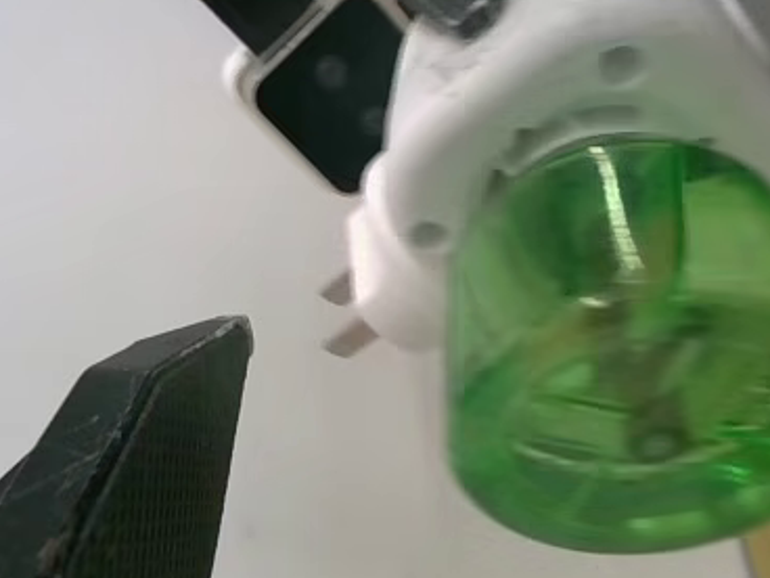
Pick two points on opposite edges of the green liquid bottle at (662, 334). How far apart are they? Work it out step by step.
Actual size ≈ 4.7 cm
Endpoints: (662, 141), (662, 549)
Size in pixels = 549 - 141 = 408 px
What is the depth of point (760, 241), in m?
0.085
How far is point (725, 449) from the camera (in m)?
0.089
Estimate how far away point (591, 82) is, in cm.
9.5
